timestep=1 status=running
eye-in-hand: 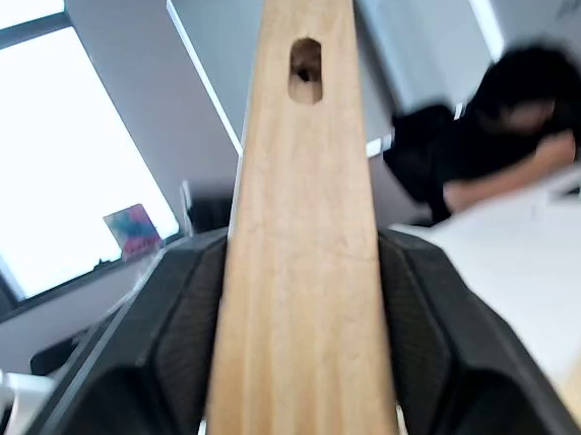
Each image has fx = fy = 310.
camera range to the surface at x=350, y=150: 3.4 inches
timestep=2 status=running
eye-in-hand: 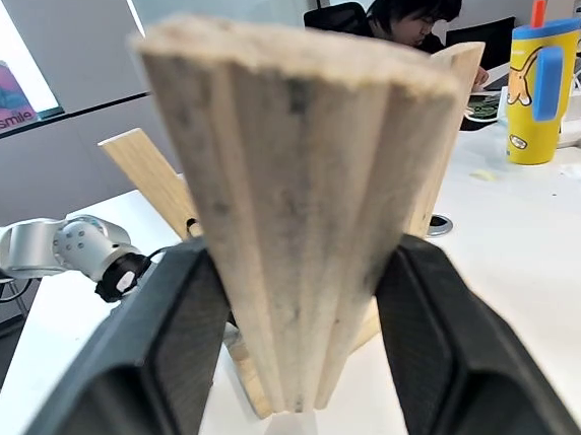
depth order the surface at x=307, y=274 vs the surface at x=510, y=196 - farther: The surface at x=510, y=196
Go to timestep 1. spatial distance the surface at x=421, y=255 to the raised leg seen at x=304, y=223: 1.1 inches
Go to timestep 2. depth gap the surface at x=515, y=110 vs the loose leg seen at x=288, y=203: 17.4 inches
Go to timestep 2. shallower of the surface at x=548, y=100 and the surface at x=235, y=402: The surface at x=235, y=402
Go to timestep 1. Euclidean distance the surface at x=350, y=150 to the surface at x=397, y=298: 1.6 inches
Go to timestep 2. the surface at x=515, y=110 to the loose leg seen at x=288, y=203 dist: 23.5 inches
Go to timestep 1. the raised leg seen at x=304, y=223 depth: 3.0 inches
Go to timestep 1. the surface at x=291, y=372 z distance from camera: 2.5 inches
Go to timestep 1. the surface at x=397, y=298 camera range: 2.6 inches
